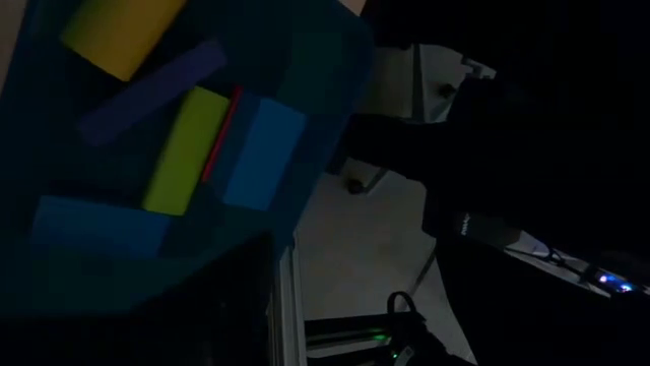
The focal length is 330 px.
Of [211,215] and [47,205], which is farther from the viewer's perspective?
[211,215]

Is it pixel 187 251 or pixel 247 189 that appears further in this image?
pixel 187 251

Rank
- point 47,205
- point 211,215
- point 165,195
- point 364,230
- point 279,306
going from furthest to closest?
point 364,230 → point 279,306 → point 211,215 → point 165,195 → point 47,205

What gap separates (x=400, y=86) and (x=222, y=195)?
111.2 centimetres

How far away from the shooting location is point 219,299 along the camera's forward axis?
0.064 metres

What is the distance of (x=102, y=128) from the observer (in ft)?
0.470

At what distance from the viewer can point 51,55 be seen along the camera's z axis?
5.57 inches

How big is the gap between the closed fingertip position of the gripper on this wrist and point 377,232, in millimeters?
1352

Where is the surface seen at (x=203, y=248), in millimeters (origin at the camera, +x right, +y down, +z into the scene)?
(-79, 40, 210)

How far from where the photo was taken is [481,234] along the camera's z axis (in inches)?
39.73

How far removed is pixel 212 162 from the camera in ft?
0.603

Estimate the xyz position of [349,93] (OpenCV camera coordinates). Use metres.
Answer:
(0.012, -0.048, 0.170)

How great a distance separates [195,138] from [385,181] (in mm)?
1170

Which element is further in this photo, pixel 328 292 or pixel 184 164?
pixel 328 292

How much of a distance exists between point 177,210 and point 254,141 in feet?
0.211

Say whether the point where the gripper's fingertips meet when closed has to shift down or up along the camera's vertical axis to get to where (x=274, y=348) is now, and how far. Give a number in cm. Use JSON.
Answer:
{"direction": "down", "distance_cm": 8.8}

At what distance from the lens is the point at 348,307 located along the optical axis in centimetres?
155.8

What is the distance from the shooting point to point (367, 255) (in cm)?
146.3

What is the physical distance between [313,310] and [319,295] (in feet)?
0.266

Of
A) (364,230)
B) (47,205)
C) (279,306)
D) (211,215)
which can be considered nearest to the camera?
(47,205)

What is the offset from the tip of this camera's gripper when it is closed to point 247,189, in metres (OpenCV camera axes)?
(-0.053, -0.017, 0.067)

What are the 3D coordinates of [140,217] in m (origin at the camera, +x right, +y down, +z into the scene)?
(-0.101, 0.017, 0.178)

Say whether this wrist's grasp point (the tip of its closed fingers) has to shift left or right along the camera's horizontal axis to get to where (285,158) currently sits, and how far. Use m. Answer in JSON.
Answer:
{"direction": "left", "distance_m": 0.033}

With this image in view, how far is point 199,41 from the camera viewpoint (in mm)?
172

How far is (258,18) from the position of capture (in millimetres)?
182

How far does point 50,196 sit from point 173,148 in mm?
57

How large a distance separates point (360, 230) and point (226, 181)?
1.218m
